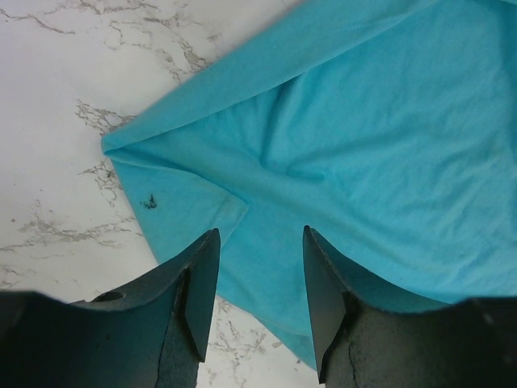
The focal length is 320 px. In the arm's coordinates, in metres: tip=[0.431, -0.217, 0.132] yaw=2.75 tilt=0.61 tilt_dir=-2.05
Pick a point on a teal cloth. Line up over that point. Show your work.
Teal cloth: pixel (359, 123)
Where the gripper would land: (253, 182)
Offset right in the image ~ 0.087 m
Offset up in the image ~ 0.044 m
Image right, in the arm's axes = (cos(yaw), sin(yaw)) = (cos(2.75), sin(2.75)) = (-0.924, 0.382)
Image up, in the arm's axes = (-sin(yaw), cos(yaw)) = (-0.382, -0.924)
Move = offset right * image right + offset up * image up = 0.087 * (-0.924, 0.382) + 0.044 * (-0.382, -0.924) = (-0.097, -0.007) m
Goal = tip + move = (0.431, -0.217) + (-0.097, -0.007) = (0.334, -0.224) m
Distance to move = sqrt((-0.097)**2 + (-0.007)**2) = 0.097 m
Lined up before the move (within 0.02 m)? 0.097 >= 0.02, so no
